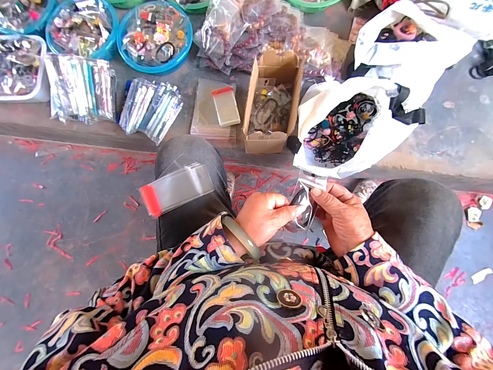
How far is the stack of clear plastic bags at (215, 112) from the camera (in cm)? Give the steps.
Edges: (215, 80), (215, 139)
Physical span ~ 18.3 cm
Apparent span = 139 - 80 = 59 px
Focal length ~ 220 px
Depth = focal length * physical span / apparent span = 220 * 18.3 / 59 = 68.2 cm
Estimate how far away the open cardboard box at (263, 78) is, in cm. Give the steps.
Edges: (279, 52), (265, 153)
Physical span ~ 26.9 cm
Apparent span = sqrt((279 - 265)**2 + (153 - 52)**2) = 102 px
Depth = focal length * physical span / apparent span = 220 * 26.9 / 102 = 58.0 cm
